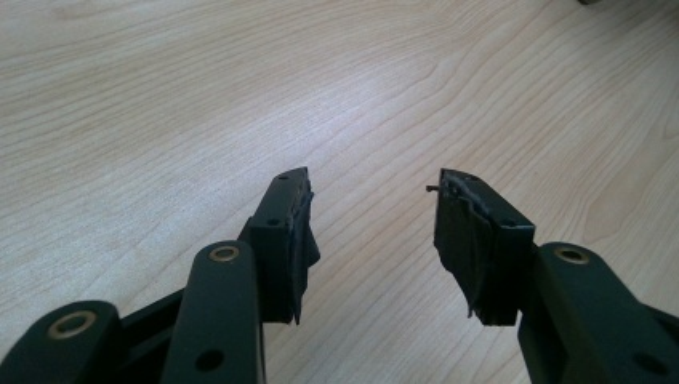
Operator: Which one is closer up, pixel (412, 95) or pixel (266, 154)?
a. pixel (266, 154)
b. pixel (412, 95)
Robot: a
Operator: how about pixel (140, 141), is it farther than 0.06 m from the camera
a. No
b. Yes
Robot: b
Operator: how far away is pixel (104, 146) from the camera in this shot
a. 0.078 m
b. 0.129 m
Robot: b
